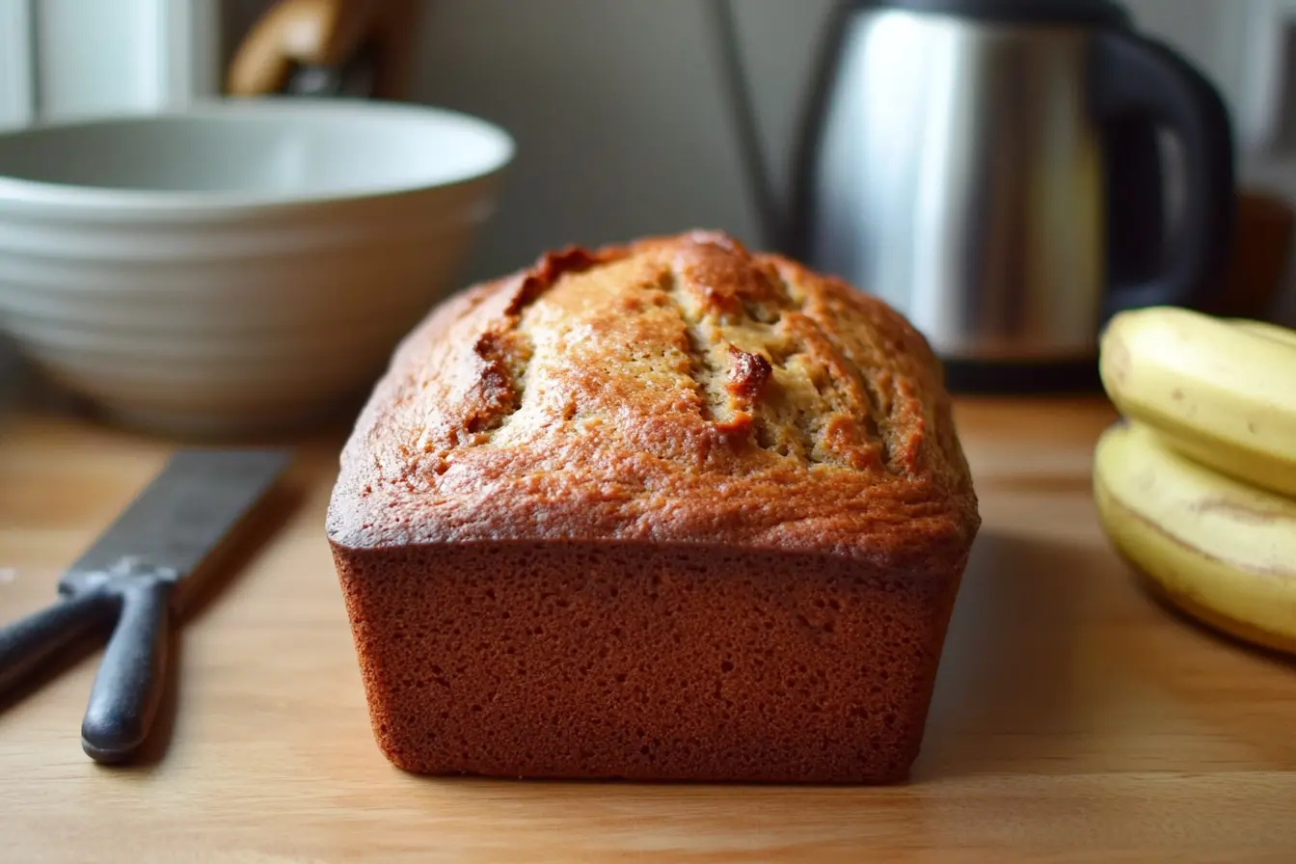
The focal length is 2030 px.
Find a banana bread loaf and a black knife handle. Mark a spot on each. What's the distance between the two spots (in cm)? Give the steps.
Banana bread loaf: at (655, 523), depth ≈ 36.0 cm
Black knife handle: at (130, 674), depth ≈ 38.7 cm
Gap across the image ≈ 10.5 cm
Depth gap = 38.7 − 36.0 = 2.7 cm
Straight-line distance = √(gap across the image² + depth gap²) = √(10.5² + 2.7²) = 10.8 cm
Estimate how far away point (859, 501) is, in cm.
36.8
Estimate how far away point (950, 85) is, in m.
0.555
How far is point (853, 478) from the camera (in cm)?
37.4
